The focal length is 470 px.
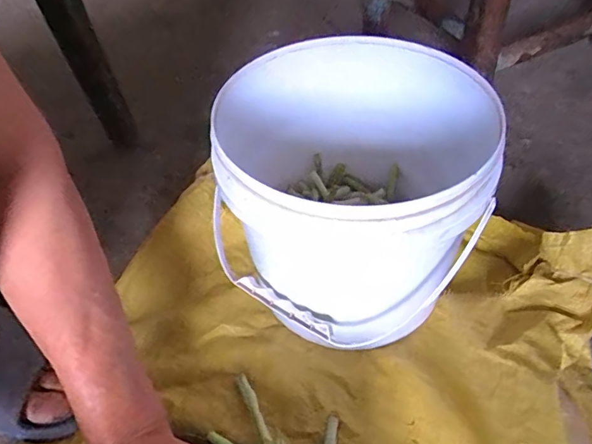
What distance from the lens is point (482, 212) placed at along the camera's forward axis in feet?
1.071

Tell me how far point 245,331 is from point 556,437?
261 mm

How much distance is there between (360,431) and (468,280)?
0.176 metres

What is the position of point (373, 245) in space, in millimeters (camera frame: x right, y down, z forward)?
(53, 16, 315)

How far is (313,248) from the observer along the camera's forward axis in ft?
1.055

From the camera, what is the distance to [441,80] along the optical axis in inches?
15.53

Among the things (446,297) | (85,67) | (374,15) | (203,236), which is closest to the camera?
(446,297)

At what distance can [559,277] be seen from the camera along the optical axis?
1.306 feet

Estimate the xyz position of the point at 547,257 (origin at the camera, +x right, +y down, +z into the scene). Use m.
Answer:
(0.226, 0.032, 0.411)

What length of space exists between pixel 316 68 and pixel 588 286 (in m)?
0.305

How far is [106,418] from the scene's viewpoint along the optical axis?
1.046ft

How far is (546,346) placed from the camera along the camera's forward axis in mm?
357

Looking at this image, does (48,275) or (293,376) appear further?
(293,376)

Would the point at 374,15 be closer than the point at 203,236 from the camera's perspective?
No

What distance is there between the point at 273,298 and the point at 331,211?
13.7 cm

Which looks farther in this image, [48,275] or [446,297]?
[446,297]

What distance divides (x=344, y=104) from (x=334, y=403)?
270 millimetres

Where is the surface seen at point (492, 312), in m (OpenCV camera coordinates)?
(0.174, 0.080, 0.406)

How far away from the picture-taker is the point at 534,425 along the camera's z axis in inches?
12.68

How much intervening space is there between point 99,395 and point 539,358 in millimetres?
315

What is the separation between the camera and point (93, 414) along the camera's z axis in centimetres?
31.9

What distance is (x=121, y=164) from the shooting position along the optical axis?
608 mm

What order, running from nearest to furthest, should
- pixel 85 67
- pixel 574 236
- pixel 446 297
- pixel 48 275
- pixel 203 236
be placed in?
pixel 48 275
pixel 574 236
pixel 446 297
pixel 203 236
pixel 85 67
